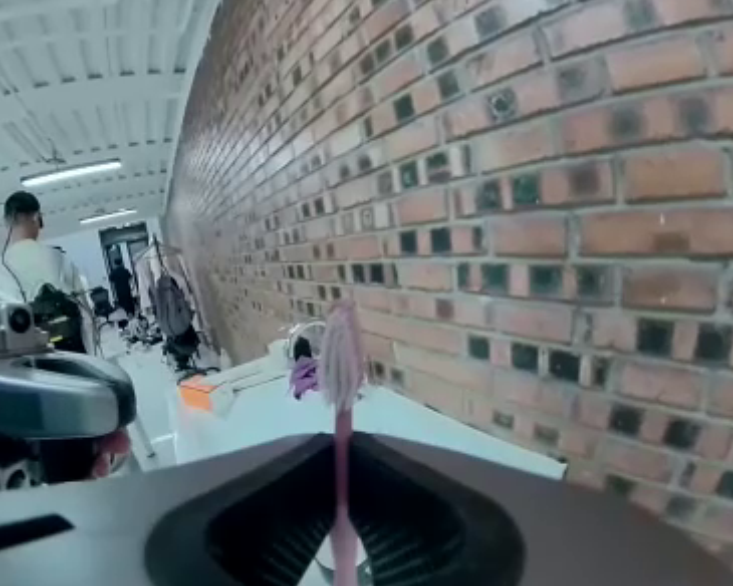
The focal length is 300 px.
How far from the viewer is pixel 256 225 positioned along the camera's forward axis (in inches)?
47.49

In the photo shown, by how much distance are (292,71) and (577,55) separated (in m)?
0.729

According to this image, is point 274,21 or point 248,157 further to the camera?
point 248,157

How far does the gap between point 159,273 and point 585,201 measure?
9.885ft

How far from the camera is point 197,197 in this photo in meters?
2.205

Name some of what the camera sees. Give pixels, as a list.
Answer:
- white cup [334,552]
- pink toothbrush [342,450]

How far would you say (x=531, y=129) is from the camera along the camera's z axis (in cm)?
34.0

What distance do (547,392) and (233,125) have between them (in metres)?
1.451

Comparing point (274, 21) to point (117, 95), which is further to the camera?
point (117, 95)

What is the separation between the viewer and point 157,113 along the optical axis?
8.781 feet

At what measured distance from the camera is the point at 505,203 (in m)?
0.400

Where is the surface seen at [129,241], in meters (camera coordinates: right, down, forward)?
(-3.916, -0.846, 4.125)

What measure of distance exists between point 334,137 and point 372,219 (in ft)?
0.746

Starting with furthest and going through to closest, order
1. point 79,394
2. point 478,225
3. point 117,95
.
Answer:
point 117,95 → point 478,225 → point 79,394

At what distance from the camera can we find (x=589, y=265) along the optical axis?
1.094ft

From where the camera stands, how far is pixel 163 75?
2.034 metres

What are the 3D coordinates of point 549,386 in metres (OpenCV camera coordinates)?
(0.273, 0.139, 0.410)

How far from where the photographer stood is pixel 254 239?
4.201 ft
